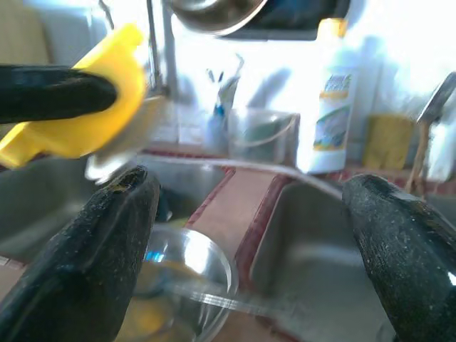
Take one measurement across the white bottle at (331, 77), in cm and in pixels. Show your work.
Real size: about 22.7 cm
Edge pixels: (318, 173), (340, 19)
Size in pixels = sqrt((340 - 318)^2 + (173 - 19)^2) = 156 px
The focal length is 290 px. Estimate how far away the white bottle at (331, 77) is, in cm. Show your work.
Distance = focal length * real size / size in pixels = 290 * 22.7 / 156 = 42.2 cm
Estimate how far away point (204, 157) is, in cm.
54.7
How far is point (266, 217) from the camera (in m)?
0.359
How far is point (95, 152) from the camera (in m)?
0.179
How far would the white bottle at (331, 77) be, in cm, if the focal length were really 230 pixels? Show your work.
Distance = focal length * real size / size in pixels = 230 * 22.7 / 156 = 33.5 cm
